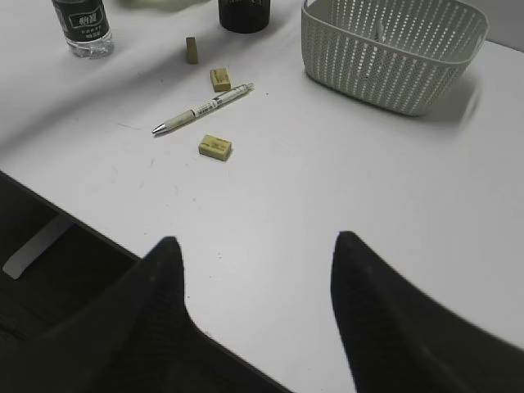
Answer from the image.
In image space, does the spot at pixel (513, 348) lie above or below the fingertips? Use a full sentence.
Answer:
The spot at pixel (513, 348) appears below the fingertips in the shot.
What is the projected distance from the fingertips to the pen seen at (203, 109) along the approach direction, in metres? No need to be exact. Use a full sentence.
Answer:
Along the tool axis, the pen seen at (203, 109) sits beyond the tool tip by 0.38 m.
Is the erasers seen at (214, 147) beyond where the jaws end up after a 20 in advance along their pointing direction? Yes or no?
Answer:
No.
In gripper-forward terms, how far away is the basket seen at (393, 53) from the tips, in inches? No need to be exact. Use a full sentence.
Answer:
The gripper's remaining advance to be level with the basket seen at (393, 53) is 14 in.
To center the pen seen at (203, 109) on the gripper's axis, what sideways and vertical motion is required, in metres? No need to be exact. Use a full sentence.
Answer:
The in-plane displacement from the gripper axis to the pen seen at (203, 109) amounts to 0.06 m left and 0.05 m down.
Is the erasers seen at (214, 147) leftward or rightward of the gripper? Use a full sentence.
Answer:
For alignment with the erasers seen at (214, 147), the direction of travel is left.
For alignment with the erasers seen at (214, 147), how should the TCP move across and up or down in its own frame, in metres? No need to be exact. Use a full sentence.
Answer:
The alignment correction needed for the erasers seen at (214, 147) in the gripper's frame is 0.04 m left and 0.08 m down.
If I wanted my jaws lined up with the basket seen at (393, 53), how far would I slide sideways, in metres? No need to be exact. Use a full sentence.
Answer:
Centering the tool tip on the basket seen at (393, 53) calls for a sideways translation of 0.15 m right.
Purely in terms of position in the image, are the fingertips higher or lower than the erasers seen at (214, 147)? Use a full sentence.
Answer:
In the image, the fingertips appear lower than the erasers seen at (214, 147).
